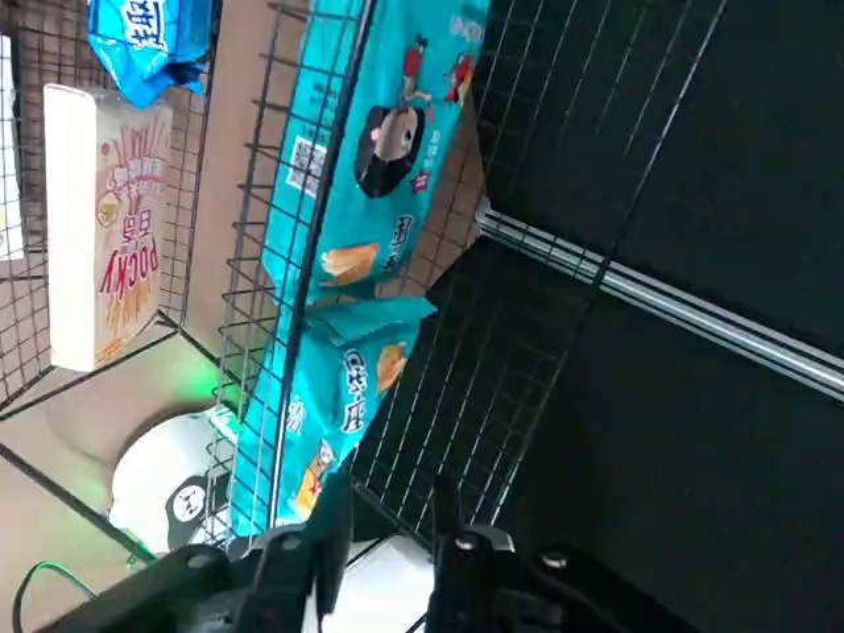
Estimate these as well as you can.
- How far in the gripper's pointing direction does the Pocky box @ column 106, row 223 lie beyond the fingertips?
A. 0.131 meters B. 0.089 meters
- A
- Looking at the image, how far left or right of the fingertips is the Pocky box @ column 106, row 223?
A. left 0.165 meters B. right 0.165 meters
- A
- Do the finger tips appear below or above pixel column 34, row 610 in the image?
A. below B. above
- B
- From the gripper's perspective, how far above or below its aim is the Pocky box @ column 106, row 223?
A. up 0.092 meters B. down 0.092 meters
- A
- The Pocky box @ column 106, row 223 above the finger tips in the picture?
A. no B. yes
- B
